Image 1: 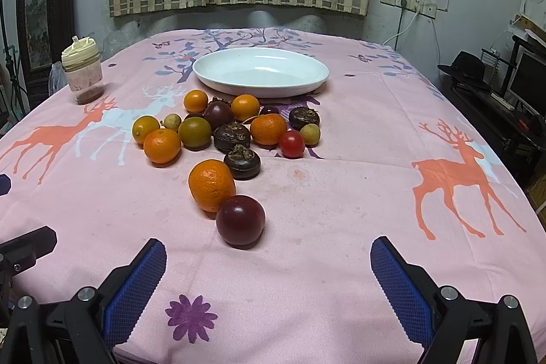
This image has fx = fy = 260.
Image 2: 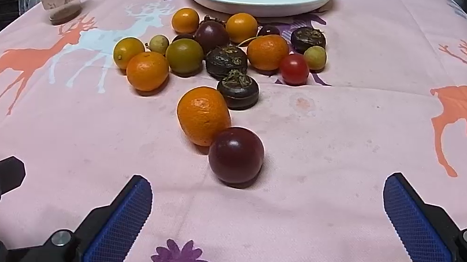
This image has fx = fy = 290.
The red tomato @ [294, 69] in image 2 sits 27.6 cm from the camera.
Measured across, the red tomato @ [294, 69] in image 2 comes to 3.0 cm.
